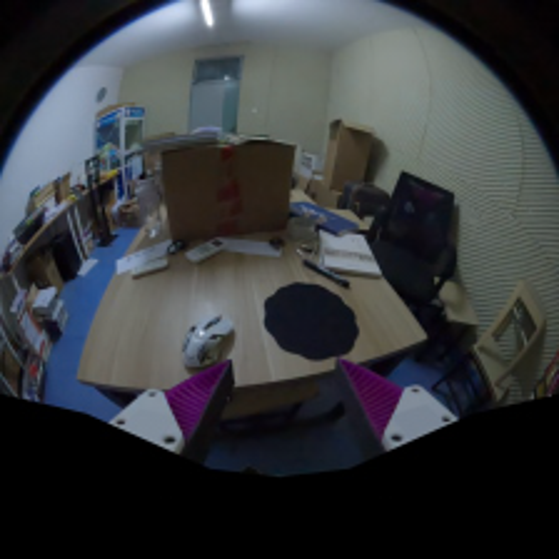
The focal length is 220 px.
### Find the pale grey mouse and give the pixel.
x=210, y=335

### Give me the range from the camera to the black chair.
roughly 1.294 m

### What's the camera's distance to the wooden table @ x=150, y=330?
roughly 0.393 m

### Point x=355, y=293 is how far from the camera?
roughly 0.535 m

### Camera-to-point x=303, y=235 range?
roughly 0.724 m

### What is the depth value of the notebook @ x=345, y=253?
roughly 0.654 m

